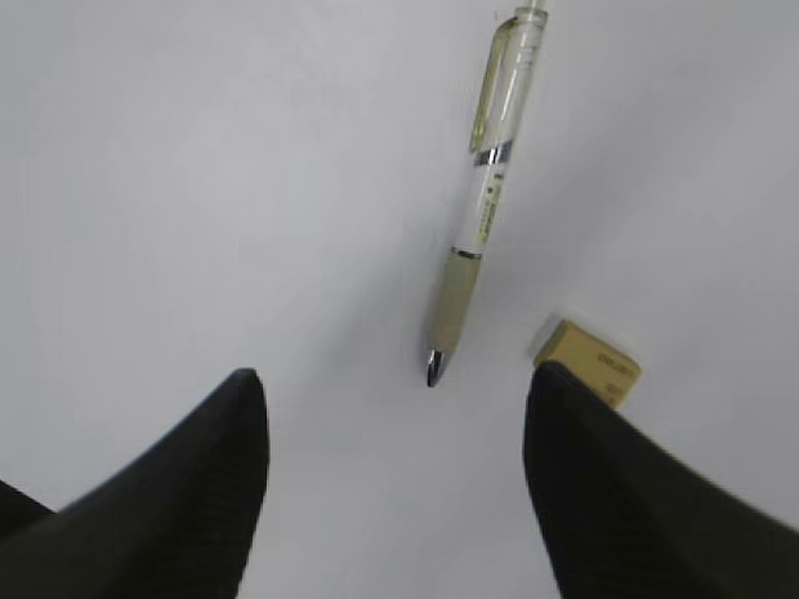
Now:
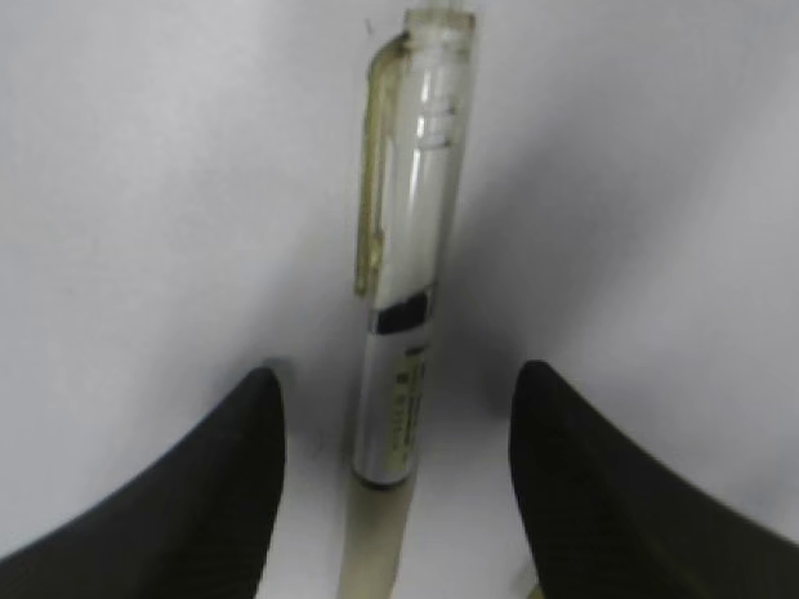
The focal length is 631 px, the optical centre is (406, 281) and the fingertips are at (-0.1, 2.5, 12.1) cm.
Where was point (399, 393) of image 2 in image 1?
[487, 199]
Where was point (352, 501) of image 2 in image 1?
[449, 265]
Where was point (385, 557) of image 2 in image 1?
[462, 301]
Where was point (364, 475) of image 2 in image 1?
[459, 248]
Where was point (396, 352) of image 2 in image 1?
[488, 175]
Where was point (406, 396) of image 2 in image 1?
[490, 202]
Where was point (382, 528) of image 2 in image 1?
[464, 282]
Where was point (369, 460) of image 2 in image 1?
[464, 239]
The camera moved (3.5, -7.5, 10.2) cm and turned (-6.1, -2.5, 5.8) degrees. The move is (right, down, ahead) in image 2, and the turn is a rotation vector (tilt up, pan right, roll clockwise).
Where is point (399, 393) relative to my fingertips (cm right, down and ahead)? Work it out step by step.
In image 1: (487, 199)
Lens distortion: small
With the camera's turn undone = (487, 199) rotated by (6.1, 2.5, -5.8) degrees = (505, 119)
Parallax in y = 119 - 393 = -274 px
Pixels from centre = 119 - 281 = -162 px
Depth = (focal length · move down - pixels from centre · move ahead) / parallax = (631 · (-7.5) - (-162) · 10.2) / (-274) = (-4732.5 - (-1652.4)) / (-274) = -3080.1 / (-274) = 11.2 cm
Right of the camera = (x - centre x) · depth / focal length = (399 - 406) · 11.2 / 631 = -0.1 cm
Down from the camera = (y - centre y) · depth / focal length = (393 - 281) · 11.2 / 631 = 2.0 cm
From the fingertips = (right, down, depth) - fingertips = (-0.1, 2.0, 11.2) - (-0.1, 2.5, 12.1) = (0.0, -0.5, -0.9) cm
Is that point where the fingertips would close? yes
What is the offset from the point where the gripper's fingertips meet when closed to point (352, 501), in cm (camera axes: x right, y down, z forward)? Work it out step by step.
In image 1: (449, 265)
Lens distortion: small
With the camera's turn undone = (449, 265) rotated by (6.1, 2.5, -5.8) degrees = (472, 192)
Parallax in y = 192 - 501 = -309 px
Pixels from centre = 192 - 281 = -89 px
Depth = (focal length · move down - pixels from centre · move ahead) / parallax = (631 · (-7.5) - (-89) · 10.2) / (-309) = (-4732.5 - (-907.8)) / (-309) = -3824.7 / (-309) = 12.4 cm
Right of the camera = (x - centre x) · depth / focal length = (352 - 406) · 12.4 / 631 = -1.1 cm
Down from the camera = (y - centre y) · depth / focal length = (501 - 281) · 12.4 / 631 = 4.3 cm
From the fingertips = (right, down, depth) - fingertips = (-1.1, 4.3, 12.4) - (-0.1, 2.5, 12.1) = (-1.0, 1.8, 0.3) cm
Is that point where the fingertips would close? maybe
